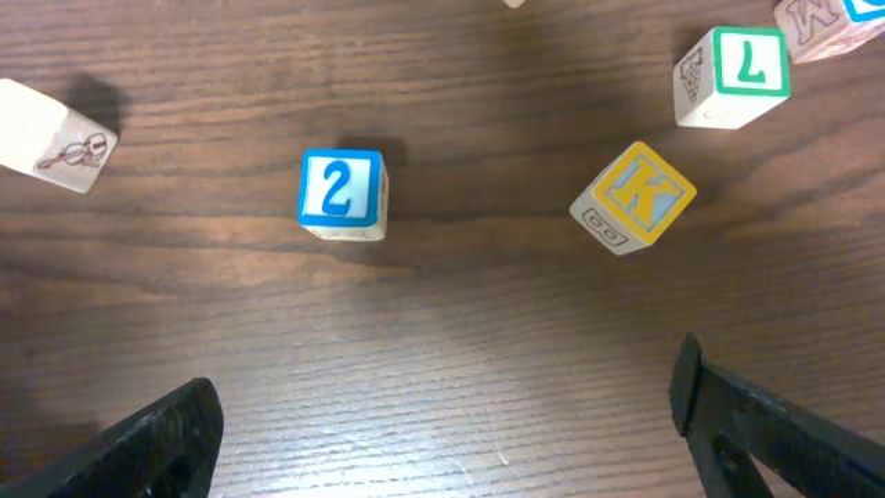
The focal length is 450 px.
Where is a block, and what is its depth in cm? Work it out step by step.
Pixel: (638, 195)
Endpoints: (597, 239), (667, 164)
Size in the image = √((667 − 597)² + (239 − 164)²) = 103 px
Real size ≈ 4.0 cm
Distance from the camera = focal length × real size ÷ size in the image = 450 × 4.0 ÷ 103 = 17.5 cm
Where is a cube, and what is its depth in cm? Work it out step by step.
Pixel: (57, 147)
Endpoints: (30, 174), (61, 105)
Size in the image = √((61 − 30)² + (174 − 105)²) = 76 px
Real size ≈ 2.9 cm
Distance from the camera = focal length × real size ÷ size in the image = 450 × 2.9 ÷ 76 = 17.2 cm
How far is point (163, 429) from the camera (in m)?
0.07
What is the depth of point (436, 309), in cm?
19.1
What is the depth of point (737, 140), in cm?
20.5
